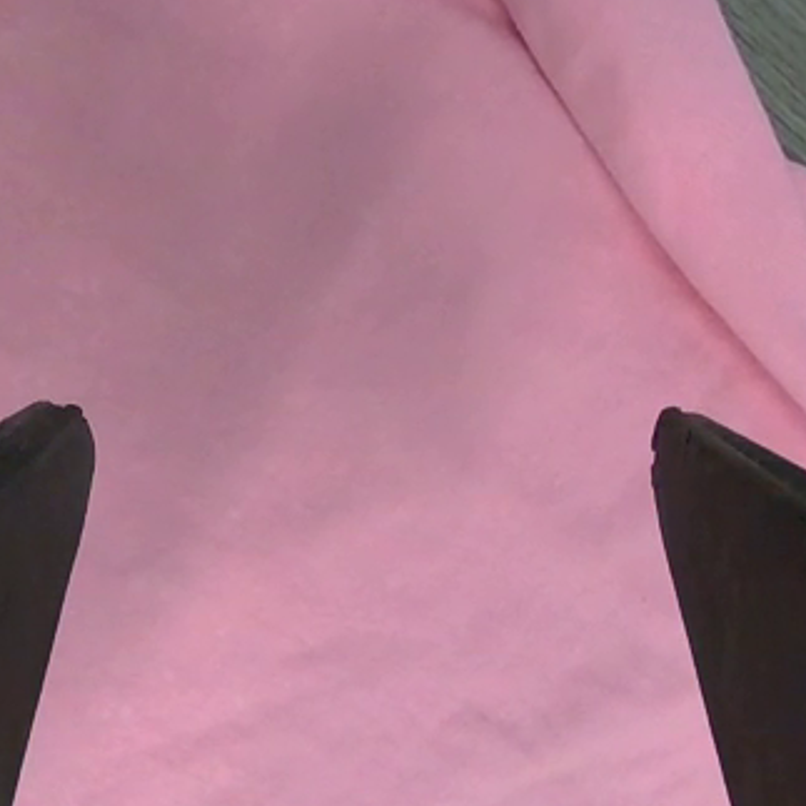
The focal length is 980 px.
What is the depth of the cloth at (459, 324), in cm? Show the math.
Actual span ≈ 23.4 cm
Edge pixels: (22, 783), (730, 41)
Span in pixels = sqrt((730 - 22)^2 + (783 - 41)^2) = 1026 px
Depth = focal length * actual span / span in pixels = 980 * 23.4 / 1026 = 22.4 cm
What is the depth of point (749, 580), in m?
0.113
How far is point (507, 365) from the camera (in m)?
0.232
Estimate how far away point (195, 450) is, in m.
0.209
